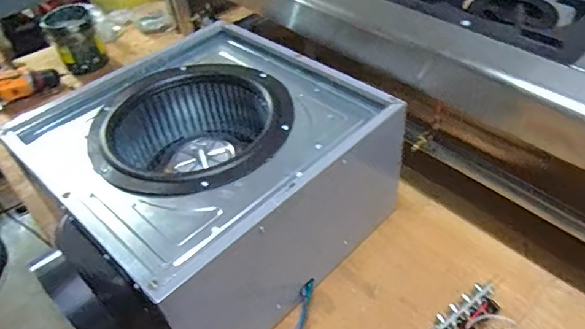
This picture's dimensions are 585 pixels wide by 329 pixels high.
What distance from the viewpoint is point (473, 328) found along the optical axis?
60.7cm

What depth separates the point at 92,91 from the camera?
0.720m

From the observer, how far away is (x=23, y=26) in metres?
1.755

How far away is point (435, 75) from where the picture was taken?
0.687 meters

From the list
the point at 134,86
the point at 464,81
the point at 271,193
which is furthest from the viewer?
the point at 134,86

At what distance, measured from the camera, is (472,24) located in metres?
0.612

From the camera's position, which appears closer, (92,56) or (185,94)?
(185,94)

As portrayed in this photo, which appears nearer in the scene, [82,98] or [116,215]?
[116,215]

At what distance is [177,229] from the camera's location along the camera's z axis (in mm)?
536

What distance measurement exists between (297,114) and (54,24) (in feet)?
2.393

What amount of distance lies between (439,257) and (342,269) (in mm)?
148

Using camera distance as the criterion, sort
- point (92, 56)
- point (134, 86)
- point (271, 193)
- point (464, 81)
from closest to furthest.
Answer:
point (271, 193) → point (464, 81) → point (134, 86) → point (92, 56)

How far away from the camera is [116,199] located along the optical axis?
0.574 metres

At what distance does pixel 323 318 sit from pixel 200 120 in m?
0.396

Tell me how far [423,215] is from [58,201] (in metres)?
0.521

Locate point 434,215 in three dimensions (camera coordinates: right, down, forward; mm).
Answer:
(231, 83, 744)

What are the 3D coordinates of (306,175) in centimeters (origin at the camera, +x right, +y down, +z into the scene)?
(1.7, 1.4, 55.1)

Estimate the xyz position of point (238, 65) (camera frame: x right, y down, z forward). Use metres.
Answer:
(-0.085, -0.157, 0.751)

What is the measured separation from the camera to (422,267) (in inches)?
26.92

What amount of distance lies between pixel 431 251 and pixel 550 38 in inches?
13.29

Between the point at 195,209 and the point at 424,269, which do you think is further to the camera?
the point at 424,269

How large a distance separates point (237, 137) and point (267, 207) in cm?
30.8

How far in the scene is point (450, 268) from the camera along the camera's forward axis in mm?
677
